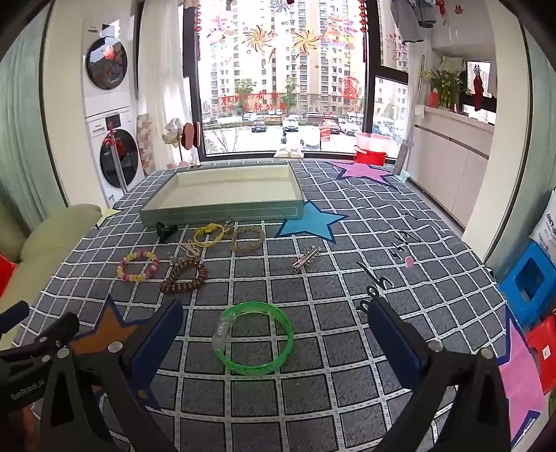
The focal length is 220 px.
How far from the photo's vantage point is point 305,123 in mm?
2062

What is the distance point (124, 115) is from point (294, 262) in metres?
1.97

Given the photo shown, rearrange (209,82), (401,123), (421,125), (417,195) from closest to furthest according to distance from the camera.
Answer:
(417,195) → (421,125) → (209,82) → (401,123)

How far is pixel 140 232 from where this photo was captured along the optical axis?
33.9 cm

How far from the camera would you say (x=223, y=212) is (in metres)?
0.35

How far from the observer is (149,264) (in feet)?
0.89

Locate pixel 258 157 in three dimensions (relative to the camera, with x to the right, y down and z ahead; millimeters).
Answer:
(-199, -712, 2201)

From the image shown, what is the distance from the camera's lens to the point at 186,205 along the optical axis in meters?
0.41

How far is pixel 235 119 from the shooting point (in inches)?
80.05

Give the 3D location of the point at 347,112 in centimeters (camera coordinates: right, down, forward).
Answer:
(72.1, -117.9, 196.6)

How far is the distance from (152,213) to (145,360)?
0.33m

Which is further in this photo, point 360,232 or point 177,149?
point 177,149

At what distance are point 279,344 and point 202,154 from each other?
231.8 cm

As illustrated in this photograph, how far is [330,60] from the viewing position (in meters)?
1.65

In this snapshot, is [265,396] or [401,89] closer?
[265,396]

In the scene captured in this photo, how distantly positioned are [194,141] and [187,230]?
178.7 cm

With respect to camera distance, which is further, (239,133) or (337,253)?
(239,133)

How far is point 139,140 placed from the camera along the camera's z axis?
1607 mm

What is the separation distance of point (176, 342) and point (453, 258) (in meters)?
0.40

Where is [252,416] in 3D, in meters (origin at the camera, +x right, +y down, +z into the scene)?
(-0.019, 0.148, 0.121)

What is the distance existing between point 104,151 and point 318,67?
2.03 m

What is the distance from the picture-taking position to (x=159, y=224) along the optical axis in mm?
318

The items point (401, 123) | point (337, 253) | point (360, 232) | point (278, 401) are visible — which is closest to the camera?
point (278, 401)
